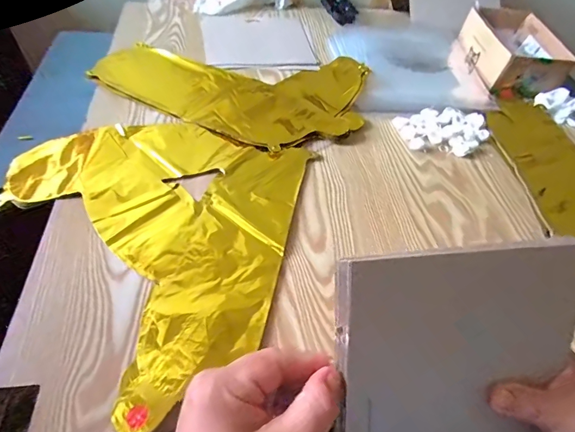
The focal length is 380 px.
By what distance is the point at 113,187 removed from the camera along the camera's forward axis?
0.450 m

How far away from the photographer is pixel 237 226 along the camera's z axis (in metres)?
0.430

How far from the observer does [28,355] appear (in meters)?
0.327

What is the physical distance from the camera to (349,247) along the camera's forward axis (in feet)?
1.416

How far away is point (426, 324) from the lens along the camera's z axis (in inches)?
11.35

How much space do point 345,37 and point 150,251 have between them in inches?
22.75

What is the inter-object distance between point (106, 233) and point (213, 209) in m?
0.118

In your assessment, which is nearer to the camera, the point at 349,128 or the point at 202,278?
the point at 202,278

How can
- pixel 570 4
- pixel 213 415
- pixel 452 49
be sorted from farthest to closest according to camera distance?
pixel 570 4 > pixel 452 49 > pixel 213 415

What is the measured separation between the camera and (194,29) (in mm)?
728

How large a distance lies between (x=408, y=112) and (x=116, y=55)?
500mm

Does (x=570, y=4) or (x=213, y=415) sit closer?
(x=213, y=415)

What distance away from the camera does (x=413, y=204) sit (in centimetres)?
48.4

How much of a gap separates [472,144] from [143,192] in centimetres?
46.6

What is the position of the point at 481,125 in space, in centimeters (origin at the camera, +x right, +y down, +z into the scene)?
(30.4, -14.2, 58.9)

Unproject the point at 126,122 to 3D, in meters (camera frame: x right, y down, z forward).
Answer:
(-0.232, -0.136, 0.544)

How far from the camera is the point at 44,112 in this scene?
591 millimetres

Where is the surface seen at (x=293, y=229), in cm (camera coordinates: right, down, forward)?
(0.7, 1.6, 44.0)

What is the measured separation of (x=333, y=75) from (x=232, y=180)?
0.280 m

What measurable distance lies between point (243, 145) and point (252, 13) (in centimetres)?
41.3

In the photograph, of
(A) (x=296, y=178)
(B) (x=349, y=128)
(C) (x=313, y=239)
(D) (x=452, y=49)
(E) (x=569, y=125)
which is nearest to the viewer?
(C) (x=313, y=239)

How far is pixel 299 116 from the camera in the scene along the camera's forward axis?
0.560m

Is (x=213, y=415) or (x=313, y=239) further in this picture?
(x=313, y=239)
